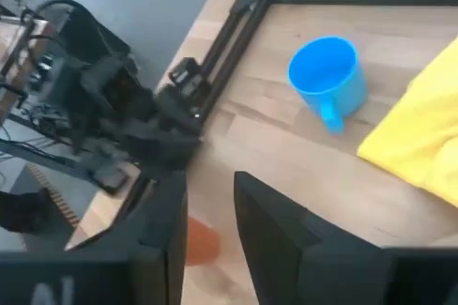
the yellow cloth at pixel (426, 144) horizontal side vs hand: right
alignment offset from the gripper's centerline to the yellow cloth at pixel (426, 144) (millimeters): right: 269, down: 77
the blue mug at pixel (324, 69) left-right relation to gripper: right
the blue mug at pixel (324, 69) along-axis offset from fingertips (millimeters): 360
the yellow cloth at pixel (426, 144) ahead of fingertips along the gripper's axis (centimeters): 23.5
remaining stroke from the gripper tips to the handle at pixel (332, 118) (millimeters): 270
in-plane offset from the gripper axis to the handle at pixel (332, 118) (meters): right: 0.171, down: 0.058
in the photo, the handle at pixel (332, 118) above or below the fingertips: above
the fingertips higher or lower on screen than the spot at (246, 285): higher
